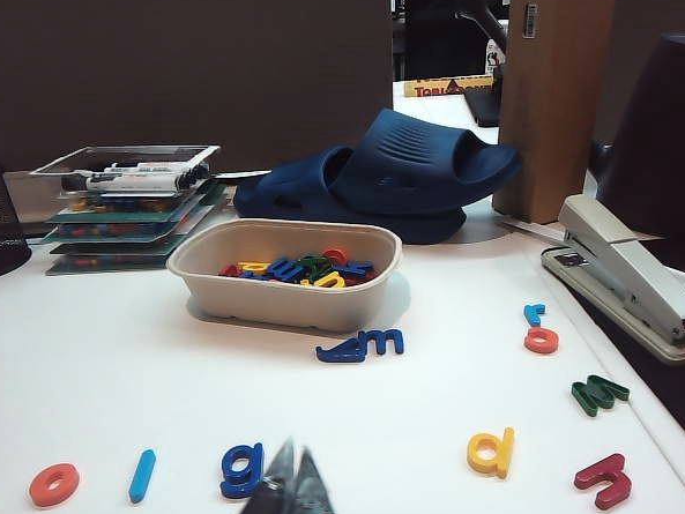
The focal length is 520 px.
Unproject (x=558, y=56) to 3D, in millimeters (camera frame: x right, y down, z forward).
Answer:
(194, -181, 475)

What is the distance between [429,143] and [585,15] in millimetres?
172

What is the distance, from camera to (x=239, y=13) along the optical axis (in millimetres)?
621

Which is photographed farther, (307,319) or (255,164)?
(255,164)

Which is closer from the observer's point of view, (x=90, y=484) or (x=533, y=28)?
(x=90, y=484)

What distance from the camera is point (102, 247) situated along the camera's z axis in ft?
1.765

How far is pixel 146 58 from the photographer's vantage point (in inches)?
25.27

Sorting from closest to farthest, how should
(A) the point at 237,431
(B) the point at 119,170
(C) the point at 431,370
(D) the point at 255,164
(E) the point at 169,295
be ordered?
1. (A) the point at 237,431
2. (C) the point at 431,370
3. (E) the point at 169,295
4. (B) the point at 119,170
5. (D) the point at 255,164

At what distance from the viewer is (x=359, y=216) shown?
0.534 m

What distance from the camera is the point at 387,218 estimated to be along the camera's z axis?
1.730 feet

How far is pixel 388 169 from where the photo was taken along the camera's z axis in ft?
1.665

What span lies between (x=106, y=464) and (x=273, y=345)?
0.135 m

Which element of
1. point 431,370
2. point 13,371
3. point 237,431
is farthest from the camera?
point 13,371

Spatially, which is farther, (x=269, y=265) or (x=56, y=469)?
(x=269, y=265)

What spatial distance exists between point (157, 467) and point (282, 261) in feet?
0.730

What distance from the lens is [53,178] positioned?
562 millimetres

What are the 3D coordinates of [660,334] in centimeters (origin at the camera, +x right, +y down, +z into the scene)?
(21.5, 5.2, 35.7)

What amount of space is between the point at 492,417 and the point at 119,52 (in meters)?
0.591

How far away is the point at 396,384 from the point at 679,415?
166 millimetres

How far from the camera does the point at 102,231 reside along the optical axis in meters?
0.539

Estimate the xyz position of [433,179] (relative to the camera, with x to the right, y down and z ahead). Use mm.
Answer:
(86, -73, 496)

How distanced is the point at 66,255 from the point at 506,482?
479mm

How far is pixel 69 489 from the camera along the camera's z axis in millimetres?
288
